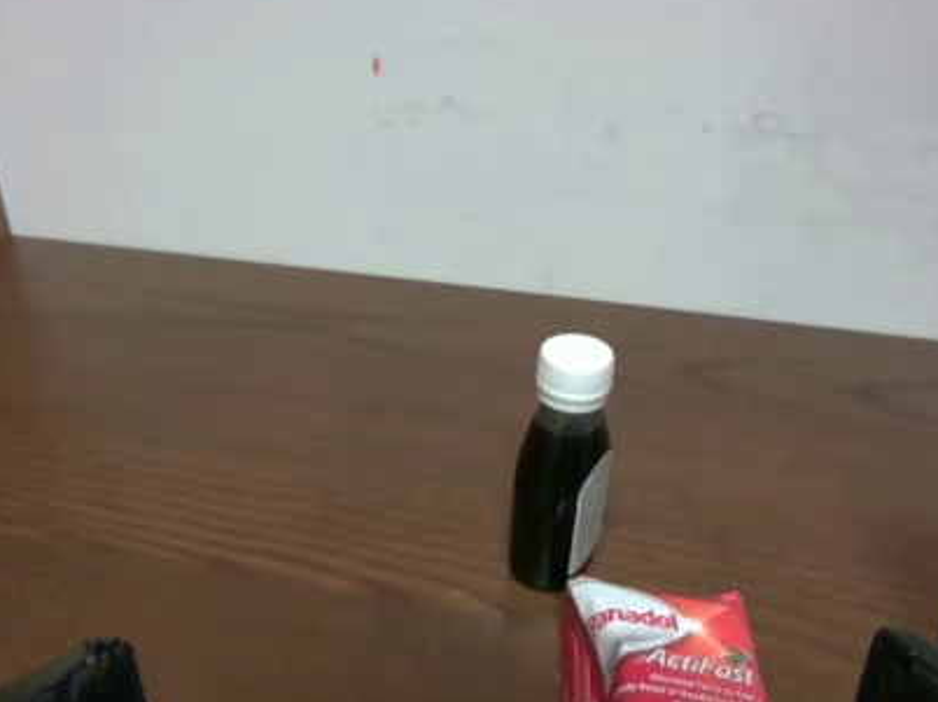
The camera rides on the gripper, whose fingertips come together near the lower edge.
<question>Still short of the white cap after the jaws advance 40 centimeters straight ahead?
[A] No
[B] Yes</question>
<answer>[A]</answer>
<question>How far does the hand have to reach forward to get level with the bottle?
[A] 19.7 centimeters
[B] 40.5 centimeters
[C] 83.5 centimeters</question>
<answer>[A]</answer>
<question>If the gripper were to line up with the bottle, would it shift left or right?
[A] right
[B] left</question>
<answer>[A]</answer>
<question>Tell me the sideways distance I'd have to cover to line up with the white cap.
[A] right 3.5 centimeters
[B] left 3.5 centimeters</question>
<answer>[A]</answer>
